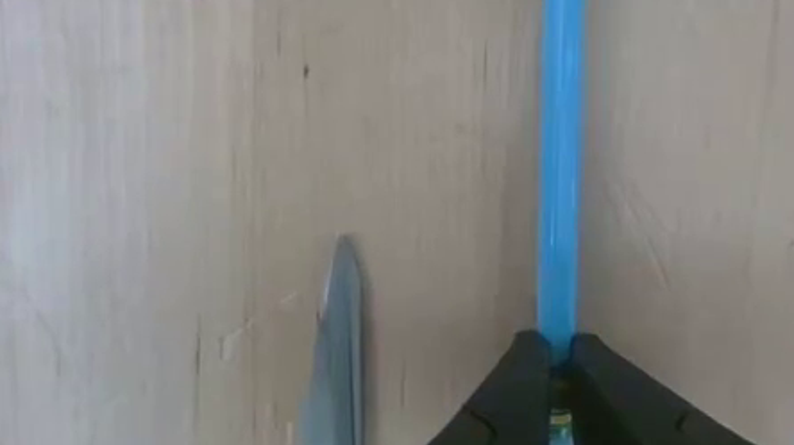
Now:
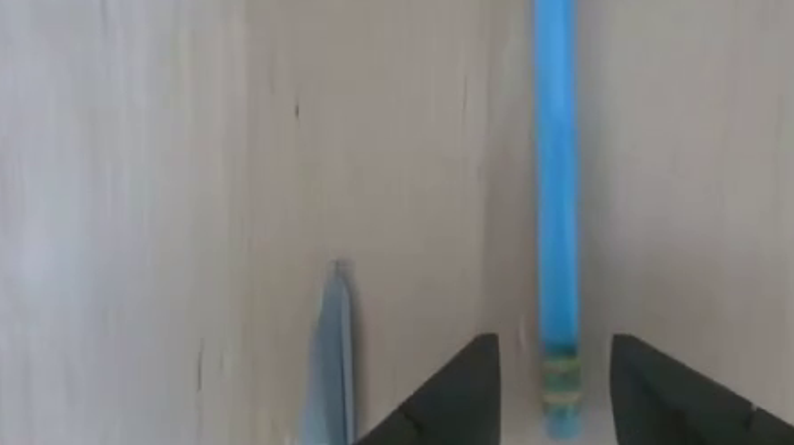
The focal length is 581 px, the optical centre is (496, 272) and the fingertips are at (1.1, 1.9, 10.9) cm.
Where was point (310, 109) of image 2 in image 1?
[321, 72]
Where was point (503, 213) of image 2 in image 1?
[519, 199]
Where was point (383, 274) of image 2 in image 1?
[389, 266]
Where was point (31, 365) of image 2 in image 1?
[19, 355]
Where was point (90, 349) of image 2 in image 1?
[82, 337]
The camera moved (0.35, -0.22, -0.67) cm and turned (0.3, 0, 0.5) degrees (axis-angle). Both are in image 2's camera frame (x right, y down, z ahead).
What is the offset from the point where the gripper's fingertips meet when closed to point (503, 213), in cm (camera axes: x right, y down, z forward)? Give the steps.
In image 1: (519, 199)
Lens distortion: small, but the shift is too small to rely on once the turn is undone
Estimated depth ≈ 11.3 cm
Right of the camera = (x - centre x) · depth / focal length = (503 - 496) · 11.3 / 581 = 0.1 cm
Down from the camera = (y - centre y) · depth / focal length = (213 - 272) · 11.3 / 581 = -1.1 cm
Offset = (right, down, depth) - fingertips = (0.1, -1.1, 11.3) - (1.1, 1.9, 10.9) = (-1.0, -3.0, 0.4) cm
Is that point where the fingertips would close? no
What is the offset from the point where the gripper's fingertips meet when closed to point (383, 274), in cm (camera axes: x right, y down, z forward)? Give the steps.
In image 1: (389, 266)
Lens distortion: small
With the camera's turn undone = (389, 266) rotated by (-0.3, 0, -0.5) degrees = (389, 270)
Parallax in x = 389 - 383 = 6 px, too small to triangulate
Estimated depth ≈ 11.5 cm
Right of the camera = (x - centre x) · depth / focal length = (383 - 496) · 11.5 / 581 = -2.2 cm
Down from the camera = (y - centre y) · depth / focal length = (274 - 272) · 11.5 / 581 = 0.0 cm
Offset = (right, down, depth) - fingertips = (-2.2, 0.0, 11.5) - (1.1, 1.9, 10.9) = (-3.3, -1.9, 0.6) cm
Is that point where the fingertips would close? maybe
